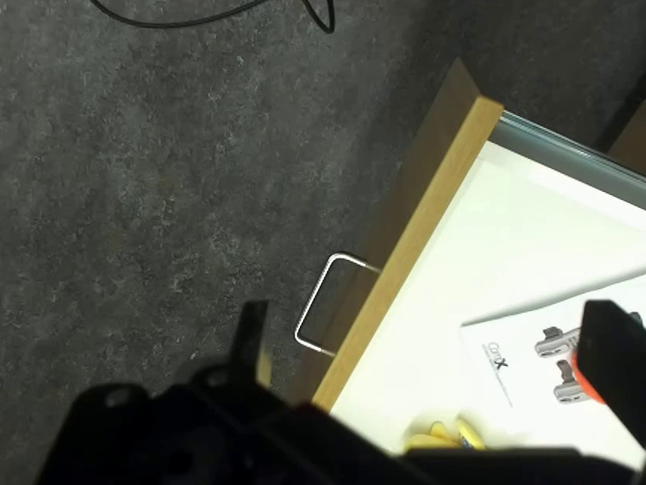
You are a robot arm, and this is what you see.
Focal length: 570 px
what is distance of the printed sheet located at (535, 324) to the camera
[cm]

54.1

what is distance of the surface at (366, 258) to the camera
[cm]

50.2

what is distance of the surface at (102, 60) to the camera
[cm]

124.8

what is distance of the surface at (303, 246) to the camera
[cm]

136.8

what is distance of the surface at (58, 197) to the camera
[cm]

142.6

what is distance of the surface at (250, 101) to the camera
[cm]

123.3

